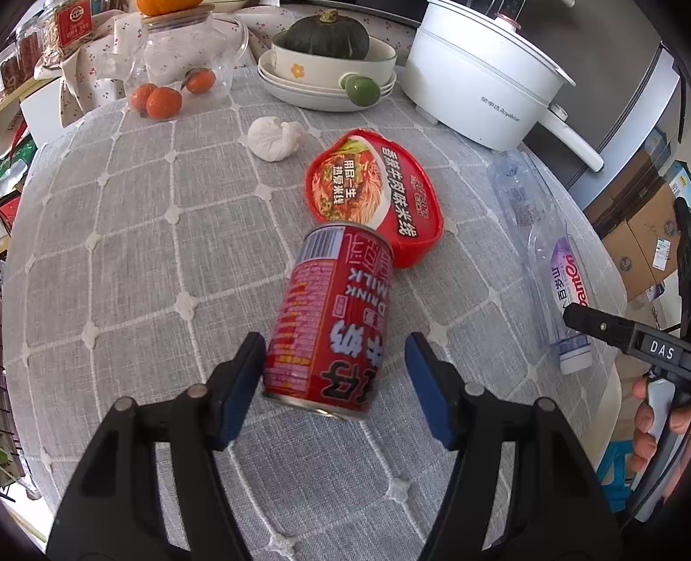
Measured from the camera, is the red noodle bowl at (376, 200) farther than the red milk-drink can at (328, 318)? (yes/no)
yes

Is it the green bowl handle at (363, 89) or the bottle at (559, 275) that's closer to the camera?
bottle

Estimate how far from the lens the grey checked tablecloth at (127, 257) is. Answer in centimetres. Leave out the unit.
13.2

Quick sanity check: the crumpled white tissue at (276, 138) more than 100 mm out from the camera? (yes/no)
yes

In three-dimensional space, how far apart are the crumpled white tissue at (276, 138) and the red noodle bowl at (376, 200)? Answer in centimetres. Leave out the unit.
9.6

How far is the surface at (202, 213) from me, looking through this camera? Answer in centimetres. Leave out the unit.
16.3

